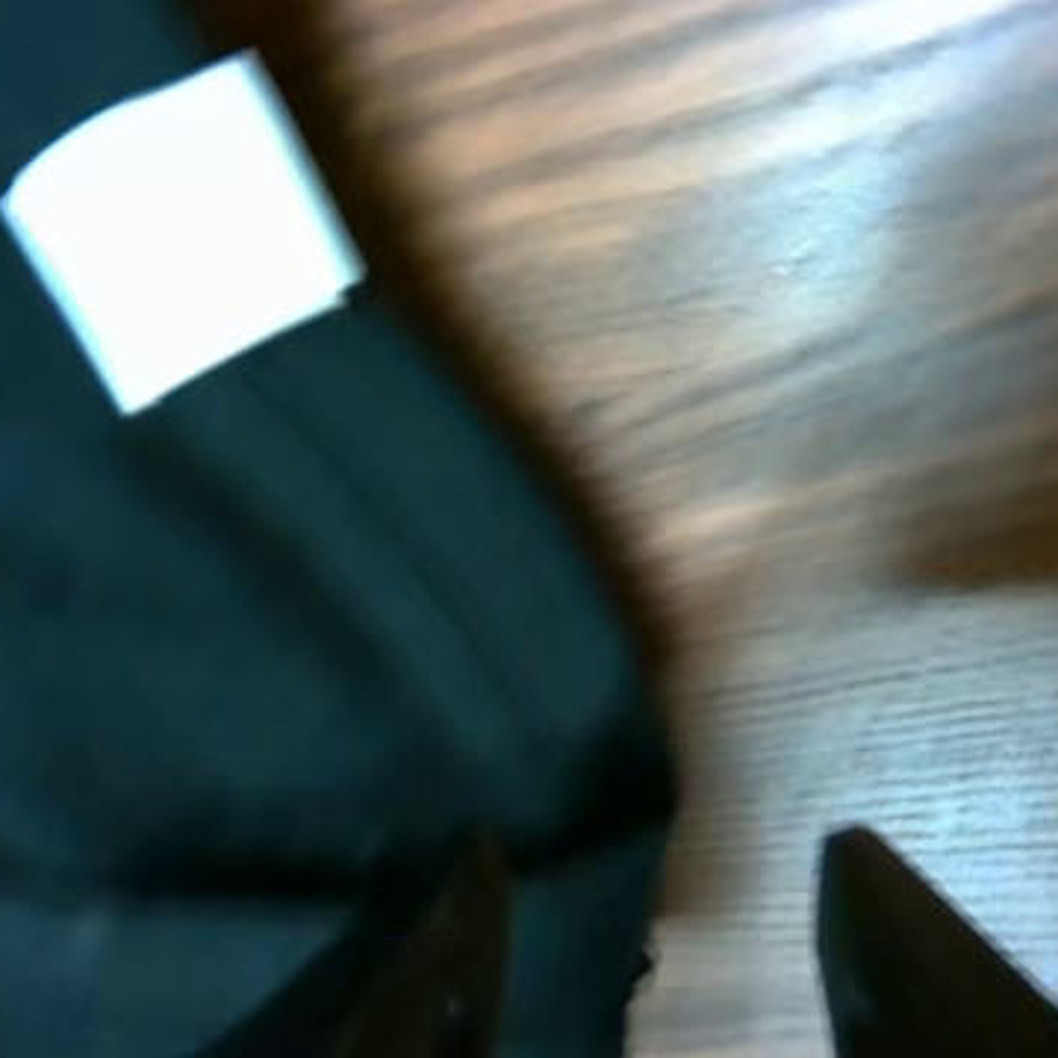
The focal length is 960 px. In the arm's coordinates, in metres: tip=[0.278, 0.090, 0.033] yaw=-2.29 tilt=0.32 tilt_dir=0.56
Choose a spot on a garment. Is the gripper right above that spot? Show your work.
Garment: at (184, 655)
Going straight down, the gripper lands at: (748, 681)
Offset right in the picture ≈ -0.096 m
Offset up in the picture ≈ -0.010 m (as if seen from straight overhead; perspective puts the point's pixel above the landing spot)
Picture right, in the arm's axes = (cos(yaw), sin(yaw)) = (cos(-2.29), sin(-2.29)) = (-0.659, -0.752)
Picture up, in the arm's axes = (-sin(yaw), cos(yaw)) = (0.752, -0.659)
Move = offset right × picture right + offset up × picture up = -0.096 × (-0.659, -0.752) + (-0.010) × (0.752, -0.659) = (0.056, 0.079) m
New position = tip + move = (0.278, 0.090) + (0.056, 0.079) = (0.334, 0.169) m
Length of the move = √(0.056² + 0.079²) = 0.097 m
Lined up (within 0.02 m)? 0.097 ≥ 0.02, so no
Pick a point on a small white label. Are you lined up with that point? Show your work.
Small white label: at (172, 219)
Going straight down, the gripper lands at: (748, 681)
Offset right in the picture ≈ -0.083 m
Offset up in the picture ≈ 0.060 m
Picture right, in the arm's axes = (cos(yaw), sin(yaw)) = (cos(-2.29), sin(-2.29)) = (-0.659, -0.752)
Picture up, in the arm's axes = (-sin(yaw), cos(yaw)) = (0.752, -0.659)
Move = offset right × picture right + offset up × picture up = -0.083 × (-0.659, -0.752) + 0.060 × (0.752, -0.659) = (0.100, 0.023) m
New position = tip + move = (0.278, 0.090) + (0.100, 0.023) = (0.378, 0.113) m
Length of the move = √(0.100² + 0.023²) = 0.103 m
Lined up (within 0.02 m)? 0.103 ≥ 0.02, so no
